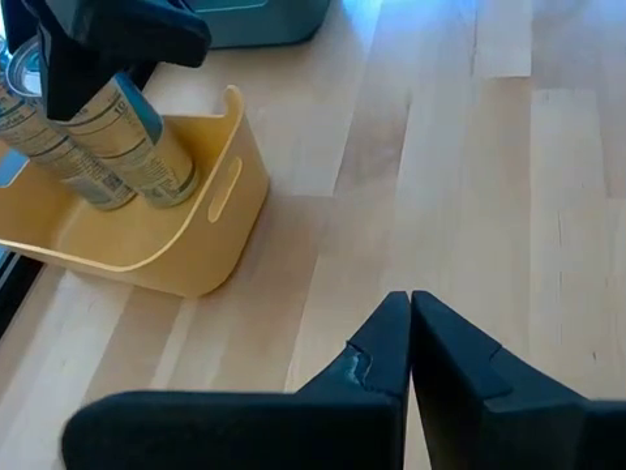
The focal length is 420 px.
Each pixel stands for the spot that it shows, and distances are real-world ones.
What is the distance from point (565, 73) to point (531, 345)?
22.2 centimetres

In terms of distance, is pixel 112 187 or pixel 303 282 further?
pixel 112 187

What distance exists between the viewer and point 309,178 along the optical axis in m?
0.34

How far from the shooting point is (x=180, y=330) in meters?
0.30

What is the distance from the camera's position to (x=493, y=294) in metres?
0.25

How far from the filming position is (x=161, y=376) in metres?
0.29

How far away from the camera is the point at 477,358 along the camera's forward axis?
0.220 ft

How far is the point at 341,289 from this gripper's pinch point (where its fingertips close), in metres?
0.18

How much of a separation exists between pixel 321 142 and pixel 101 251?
200mm

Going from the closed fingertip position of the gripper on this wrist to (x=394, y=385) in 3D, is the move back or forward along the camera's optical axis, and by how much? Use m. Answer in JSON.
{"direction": "back", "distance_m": 0.047}

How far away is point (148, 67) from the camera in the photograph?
47.6cm

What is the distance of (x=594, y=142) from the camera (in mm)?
277

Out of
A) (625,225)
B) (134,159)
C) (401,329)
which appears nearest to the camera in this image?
(401,329)

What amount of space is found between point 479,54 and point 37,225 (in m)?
0.40

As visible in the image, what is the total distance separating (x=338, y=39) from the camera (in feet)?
1.36

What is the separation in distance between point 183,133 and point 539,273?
0.948 ft

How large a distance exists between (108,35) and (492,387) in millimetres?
184

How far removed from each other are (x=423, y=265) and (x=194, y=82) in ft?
1.02

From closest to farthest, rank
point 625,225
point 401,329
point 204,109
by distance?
point 401,329 < point 625,225 < point 204,109

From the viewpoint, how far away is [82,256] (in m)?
0.36

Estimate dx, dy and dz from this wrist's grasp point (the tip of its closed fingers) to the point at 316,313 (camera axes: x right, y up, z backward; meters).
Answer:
(-0.019, -0.032, -0.172)

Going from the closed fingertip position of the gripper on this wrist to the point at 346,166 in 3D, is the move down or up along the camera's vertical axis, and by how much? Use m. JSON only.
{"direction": "up", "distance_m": 0.074}

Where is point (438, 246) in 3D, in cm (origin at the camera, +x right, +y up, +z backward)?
(8.5, -0.7, -27.7)

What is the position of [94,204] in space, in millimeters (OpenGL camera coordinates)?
(-181, 25, -372)

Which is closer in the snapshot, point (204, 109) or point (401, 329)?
point (401, 329)

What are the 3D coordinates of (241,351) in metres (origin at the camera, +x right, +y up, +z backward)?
(-0.046, -0.077, -0.283)

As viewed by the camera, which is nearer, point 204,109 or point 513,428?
point 513,428
